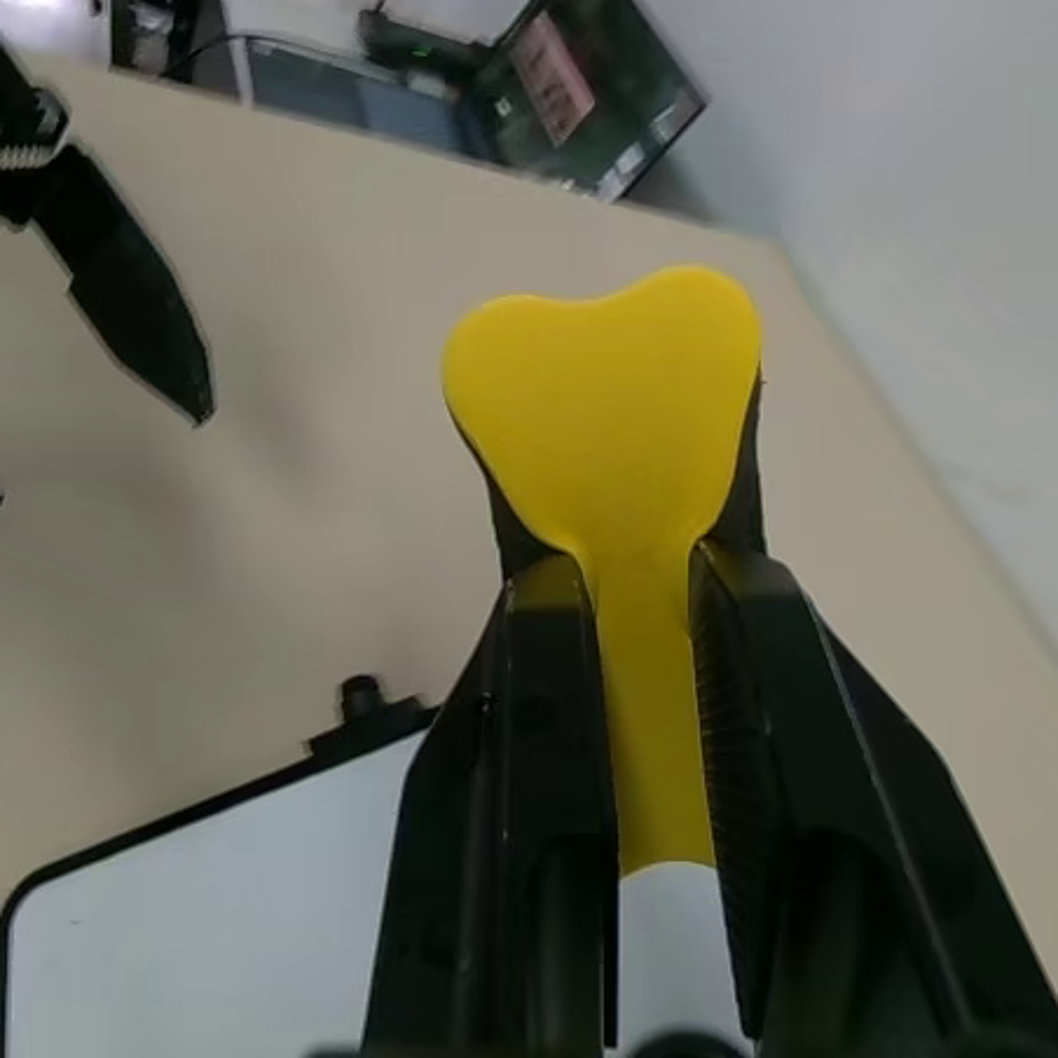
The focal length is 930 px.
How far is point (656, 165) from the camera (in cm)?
86.6
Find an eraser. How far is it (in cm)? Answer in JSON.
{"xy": [605, 403], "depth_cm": 10.0}
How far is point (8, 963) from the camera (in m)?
0.228
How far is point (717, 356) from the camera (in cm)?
10.0
